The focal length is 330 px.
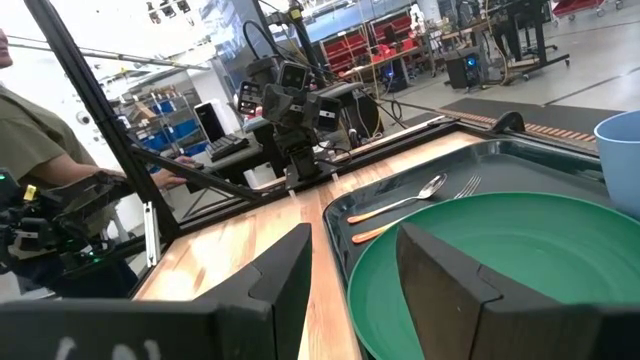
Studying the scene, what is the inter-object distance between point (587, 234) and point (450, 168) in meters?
0.327

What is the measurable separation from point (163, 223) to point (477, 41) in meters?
5.159

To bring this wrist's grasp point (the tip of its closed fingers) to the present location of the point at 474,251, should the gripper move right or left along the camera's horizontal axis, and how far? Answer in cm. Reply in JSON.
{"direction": "right", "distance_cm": 15.5}

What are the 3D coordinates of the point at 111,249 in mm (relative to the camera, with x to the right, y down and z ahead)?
(-582, 179, 885)

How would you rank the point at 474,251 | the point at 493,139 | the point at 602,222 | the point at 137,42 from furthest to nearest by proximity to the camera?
the point at 137,42
the point at 493,139
the point at 474,251
the point at 602,222

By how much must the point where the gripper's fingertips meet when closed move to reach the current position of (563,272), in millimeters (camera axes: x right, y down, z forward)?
(203, 60, 178)

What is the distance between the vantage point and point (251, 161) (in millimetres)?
1315

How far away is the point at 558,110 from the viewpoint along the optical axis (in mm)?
2992

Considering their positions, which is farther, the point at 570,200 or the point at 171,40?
the point at 171,40

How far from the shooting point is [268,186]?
92.5 cm

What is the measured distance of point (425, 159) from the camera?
28.73 inches

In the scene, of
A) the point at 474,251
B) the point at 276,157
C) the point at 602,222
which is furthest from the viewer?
the point at 276,157

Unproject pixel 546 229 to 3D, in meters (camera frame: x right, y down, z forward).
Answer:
(0.230, 0.047, 0.332)

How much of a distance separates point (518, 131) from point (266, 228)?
559 millimetres

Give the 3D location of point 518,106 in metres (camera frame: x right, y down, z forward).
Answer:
(2.081, -0.829, 3.448)

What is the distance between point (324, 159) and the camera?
869 millimetres

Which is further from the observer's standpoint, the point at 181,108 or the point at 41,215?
the point at 181,108

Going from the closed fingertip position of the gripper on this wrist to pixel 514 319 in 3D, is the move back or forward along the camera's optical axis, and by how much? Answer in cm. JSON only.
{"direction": "back", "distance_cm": 6.1}

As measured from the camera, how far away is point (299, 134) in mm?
749

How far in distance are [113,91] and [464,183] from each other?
196.68 inches

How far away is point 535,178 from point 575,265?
223mm

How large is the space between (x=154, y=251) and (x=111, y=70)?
4555mm

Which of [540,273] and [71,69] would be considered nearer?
[540,273]

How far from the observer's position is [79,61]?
0.665 metres

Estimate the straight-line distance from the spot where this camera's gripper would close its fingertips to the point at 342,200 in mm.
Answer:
508

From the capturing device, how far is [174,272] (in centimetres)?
65.2

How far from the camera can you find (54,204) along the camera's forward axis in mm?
795
